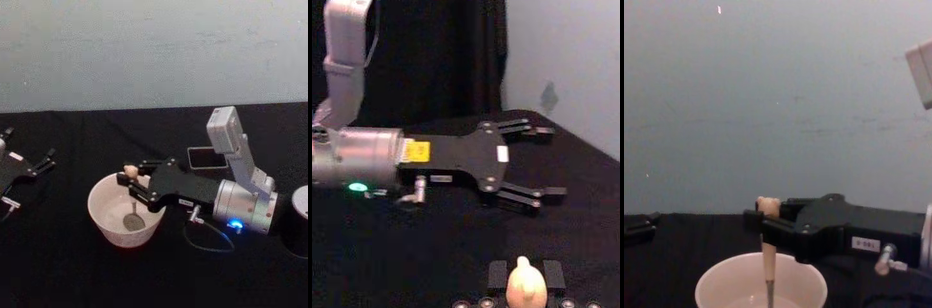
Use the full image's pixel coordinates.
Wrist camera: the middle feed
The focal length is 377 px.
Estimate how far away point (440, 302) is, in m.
0.355
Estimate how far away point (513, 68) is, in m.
0.920
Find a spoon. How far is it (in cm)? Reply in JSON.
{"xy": [526, 287], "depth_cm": 13.8}
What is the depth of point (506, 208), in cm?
32.9
